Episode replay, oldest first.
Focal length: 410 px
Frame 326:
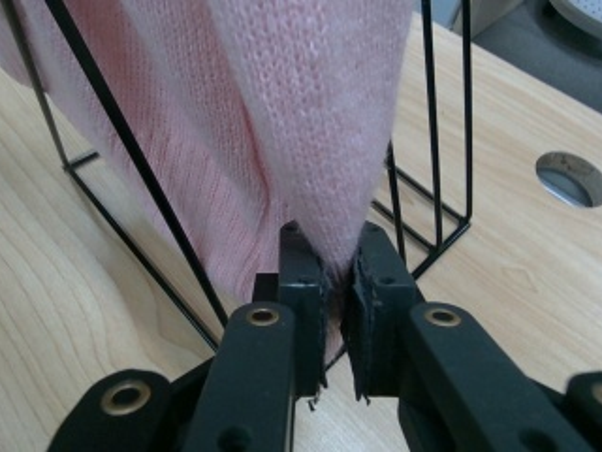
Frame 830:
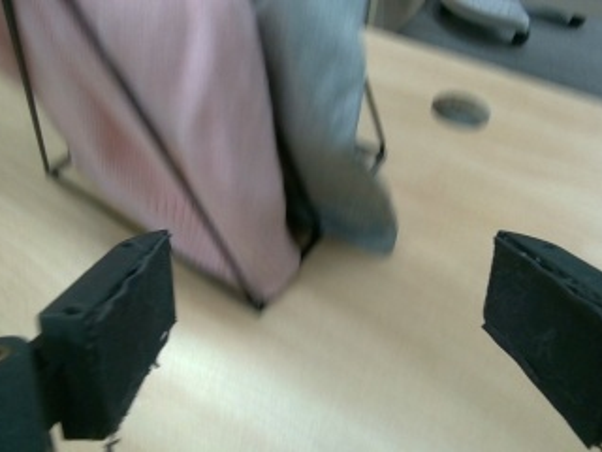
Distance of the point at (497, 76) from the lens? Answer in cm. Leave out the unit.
38.8
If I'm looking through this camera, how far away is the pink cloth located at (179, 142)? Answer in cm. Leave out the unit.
17.1
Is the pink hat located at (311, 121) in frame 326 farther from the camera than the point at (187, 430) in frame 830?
no
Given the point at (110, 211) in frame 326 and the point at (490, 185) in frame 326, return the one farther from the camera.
point at (490, 185) in frame 326
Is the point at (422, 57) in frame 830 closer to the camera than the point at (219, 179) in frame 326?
no
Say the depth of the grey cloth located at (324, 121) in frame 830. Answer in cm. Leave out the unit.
17.8
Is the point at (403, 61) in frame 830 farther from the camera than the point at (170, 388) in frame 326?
yes
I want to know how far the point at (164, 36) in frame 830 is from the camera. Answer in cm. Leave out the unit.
15.0
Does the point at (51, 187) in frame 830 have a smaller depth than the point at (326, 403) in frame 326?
no
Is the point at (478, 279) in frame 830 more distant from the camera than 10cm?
yes
